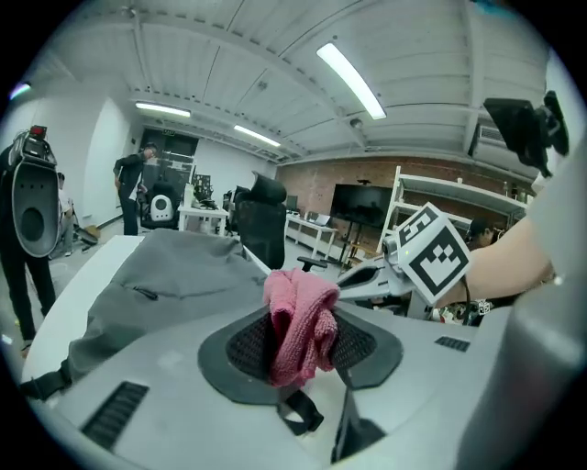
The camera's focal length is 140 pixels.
- Verify: the spot at (223, 267) has smaller depth from the camera than the spot at (411, 213).
- Yes.
- Find the depth of the spot at (384, 307).
- 0.150 m.
- Estimate, in the real 3D scene, the distance from the spot at (379, 168) to the spot at (387, 181).
- 0.357 m.
- Along the viewing direction, how far away is the spot at (387, 181)?
- 2.384 m.
